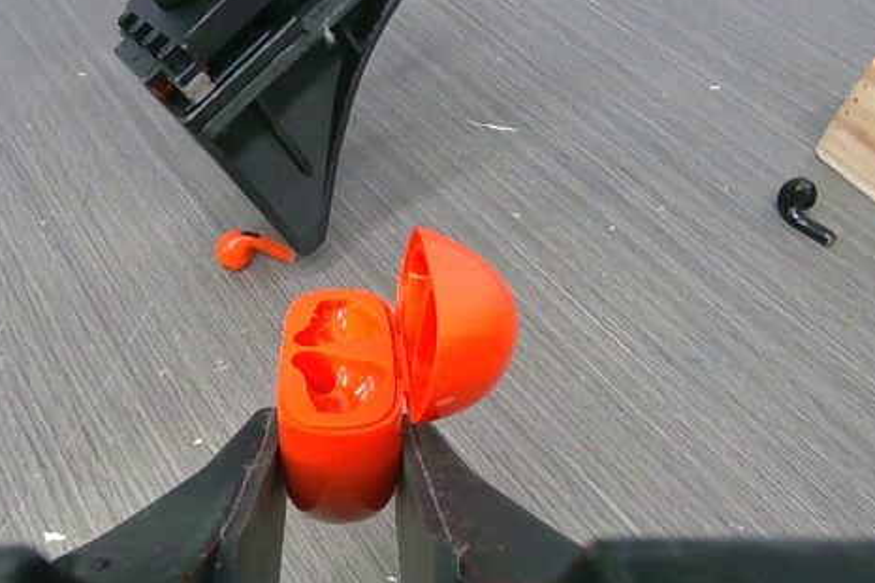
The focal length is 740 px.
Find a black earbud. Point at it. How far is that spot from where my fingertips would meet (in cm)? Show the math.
Where the fingertips would meet: pixel (340, 428), depth ≈ 14.9 cm
Black earbud: pixel (798, 194), depth ≈ 32.1 cm
Forward = object depth - fingertip depth = 32.1 - 14.9 = 17.2 cm
Right of the fingertips ≈ 19.8 cm
Down from the fingertips ≈ -8.1 cm
Straight-line distance = √(forward² + right² + down²) = √(17.2² + 19.8² + (-8.1)²) = 27.4 cm
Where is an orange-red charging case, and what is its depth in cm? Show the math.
Pixel: (364, 360)
Edge pixels: (284, 463), (477, 254)
Span in pixels = √((477 - 284)² + (463 - 254)²) = 284 px
Physical span ≈ 4.8 cm
Distance from the camera = focal length · physical span / span in pixels = 740 · 4.8 / 284 = 12.5 cm
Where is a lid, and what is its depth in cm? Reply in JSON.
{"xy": [456, 307], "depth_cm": 11.6}
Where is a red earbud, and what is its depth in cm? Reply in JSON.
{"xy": [238, 245], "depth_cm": 30.9}
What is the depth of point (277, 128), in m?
0.258
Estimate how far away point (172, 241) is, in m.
0.325
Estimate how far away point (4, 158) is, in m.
0.357
